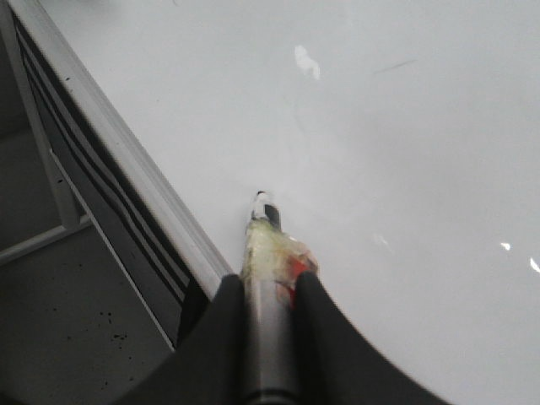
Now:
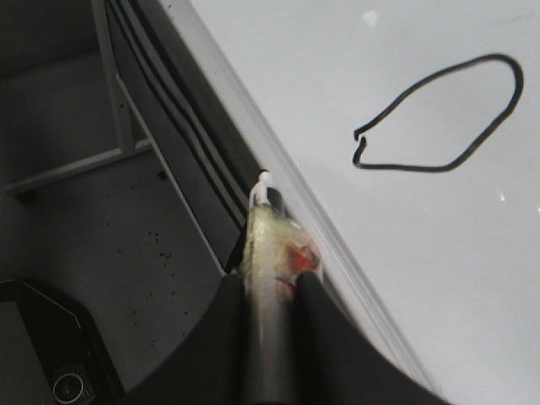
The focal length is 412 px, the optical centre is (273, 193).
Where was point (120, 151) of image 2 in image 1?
[63, 228]
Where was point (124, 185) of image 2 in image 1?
[71, 264]
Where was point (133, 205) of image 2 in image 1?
[82, 285]
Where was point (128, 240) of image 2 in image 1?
[78, 324]
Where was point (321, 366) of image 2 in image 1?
on the gripper
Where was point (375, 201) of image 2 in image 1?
hidden
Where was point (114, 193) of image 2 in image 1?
[60, 274]
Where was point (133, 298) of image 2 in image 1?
[86, 390]
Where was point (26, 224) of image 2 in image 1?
out of view
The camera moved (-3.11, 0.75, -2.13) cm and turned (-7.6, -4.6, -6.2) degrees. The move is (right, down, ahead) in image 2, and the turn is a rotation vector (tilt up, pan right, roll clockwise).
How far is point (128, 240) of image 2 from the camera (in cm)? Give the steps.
Match in image 1: (78, 324)
Lens distortion: small
Without the rotation = (78, 324) rotated by (7.6, 4.6, 6.2) degrees = (113, 244)
Disparity in x = 113 - 128 = -15 px
Pixels from centre = 113 - 273 = -160 px
Depth = (focal length × move right - pixels from centre × move ahead) / disparity = (412 × (-3.11) - (-160) × (-2.13)) / (-15) = (-1281.32 - 340.8) / (-15) = -1622.12 / (-15) = 108.1 cm
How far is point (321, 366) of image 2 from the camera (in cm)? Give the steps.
Match in image 1: it moves with the camera, so can't triangulate
Depth by eye ≈ 7.2 cm
